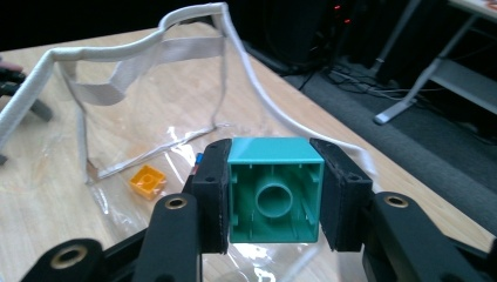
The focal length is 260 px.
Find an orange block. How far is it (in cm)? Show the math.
Position in the image: (147, 182)
Edge pixels: (137, 192), (159, 171)
Size in the image = √((159 − 137)² + (192 − 171)²) = 30 px
Physical size ≈ 3.6 cm
Distance from the camera = focal length × physical size ÷ size in the image = 260 × 3.6 ÷ 30 = 31.2 cm
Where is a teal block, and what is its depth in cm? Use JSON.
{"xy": [270, 202], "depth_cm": 9.0}
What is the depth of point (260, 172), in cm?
9.0
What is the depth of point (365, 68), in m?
2.064
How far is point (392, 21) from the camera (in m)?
1.793
